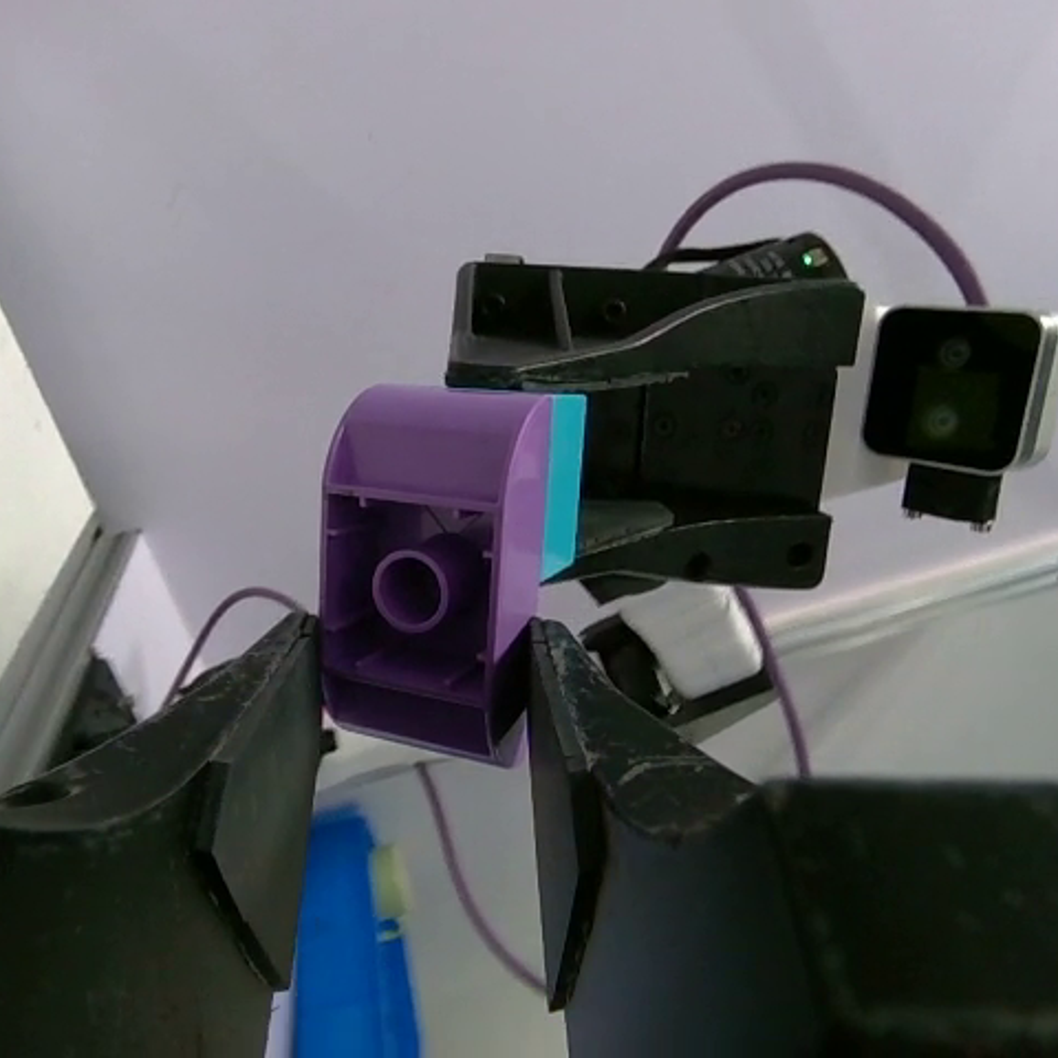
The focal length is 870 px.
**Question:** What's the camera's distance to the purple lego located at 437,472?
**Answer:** 0.136 metres.

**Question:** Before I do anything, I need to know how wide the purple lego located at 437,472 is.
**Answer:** 0.036 metres.

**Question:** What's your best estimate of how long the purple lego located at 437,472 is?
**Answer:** 0.059 metres.

